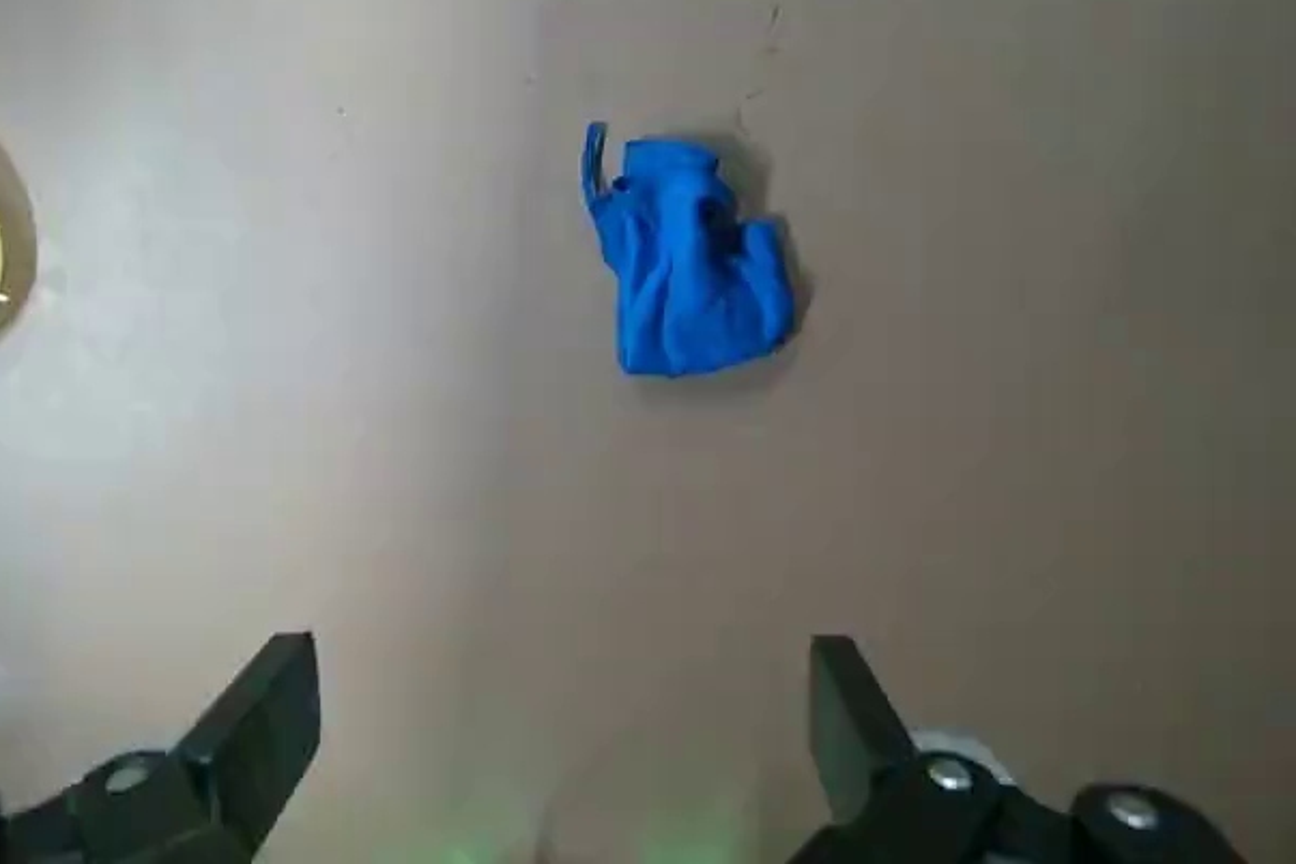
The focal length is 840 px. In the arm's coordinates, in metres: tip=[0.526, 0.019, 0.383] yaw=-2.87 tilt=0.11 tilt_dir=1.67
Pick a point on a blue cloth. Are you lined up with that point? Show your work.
Blue cloth: at (706, 299)
Spot straight below the gripper: (614, 303)
Error right in the picture ≈ 0.054 m
Error up in the picture ≈ 0.009 m
Picture right, in the arm's axes = (cos(yaw), sin(yaw)) = (cos(-2.87), sin(-2.87)) = (-0.963, -0.268)
Picture up, in the arm's axes = (-sin(yaw), cos(yaw)) = (0.268, -0.963)
Move = error right · picture right + error up · picture up = 0.054 · (-0.963, -0.268) + 0.009 · (0.268, -0.963) = (-0.050, -0.023) m
Target = tip + move = (0.526, 0.019) + (-0.050, -0.023) = (0.476, -0.004) m
Distance to move = √((-0.050)² + (-0.023)²) = 0.055 m
Lined up (within 0.02 m)? 0.055 ≥ 0.02, so no
